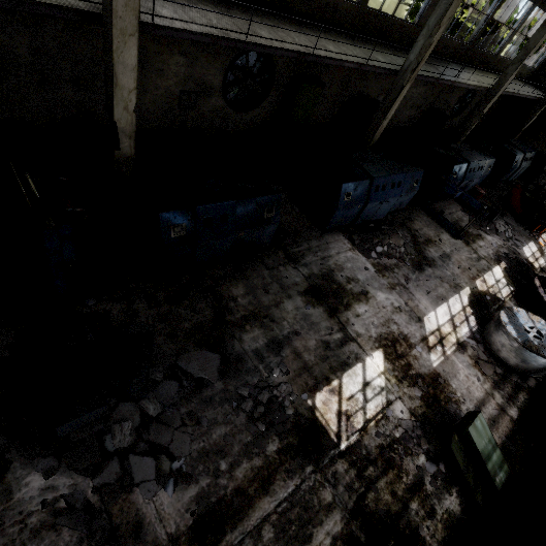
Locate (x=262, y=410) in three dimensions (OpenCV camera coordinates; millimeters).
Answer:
(-197, 2768, 6549)

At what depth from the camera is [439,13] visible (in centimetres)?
1069

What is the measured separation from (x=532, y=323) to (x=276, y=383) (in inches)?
342

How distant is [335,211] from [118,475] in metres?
8.72

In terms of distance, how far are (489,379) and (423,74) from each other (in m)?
11.5

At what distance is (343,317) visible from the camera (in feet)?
29.6

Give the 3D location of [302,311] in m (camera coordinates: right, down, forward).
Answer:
(0.80, 1.03, 8.68)

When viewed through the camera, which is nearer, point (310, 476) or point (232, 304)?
point (310, 476)

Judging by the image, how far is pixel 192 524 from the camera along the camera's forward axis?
201 inches

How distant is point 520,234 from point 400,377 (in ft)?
45.0

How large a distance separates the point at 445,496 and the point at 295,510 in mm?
3432

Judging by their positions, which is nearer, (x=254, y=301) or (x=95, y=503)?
(x=95, y=503)

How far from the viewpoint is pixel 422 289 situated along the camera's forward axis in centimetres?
1109

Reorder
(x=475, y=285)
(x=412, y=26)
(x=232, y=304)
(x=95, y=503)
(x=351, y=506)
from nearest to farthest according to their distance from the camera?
(x=95, y=503) < (x=351, y=506) < (x=232, y=304) < (x=475, y=285) < (x=412, y=26)

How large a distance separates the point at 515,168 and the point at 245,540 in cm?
2502

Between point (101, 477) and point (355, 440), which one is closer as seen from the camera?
point (101, 477)

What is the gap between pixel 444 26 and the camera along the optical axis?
10.9 metres

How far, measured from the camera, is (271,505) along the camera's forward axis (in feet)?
18.4

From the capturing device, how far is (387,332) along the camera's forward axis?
30.2ft

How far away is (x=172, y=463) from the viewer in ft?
18.2

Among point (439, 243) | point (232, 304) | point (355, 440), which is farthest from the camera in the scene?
point (439, 243)

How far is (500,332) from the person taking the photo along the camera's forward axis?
987 centimetres

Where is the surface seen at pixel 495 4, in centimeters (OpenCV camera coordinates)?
(1116, -1335, 1671)
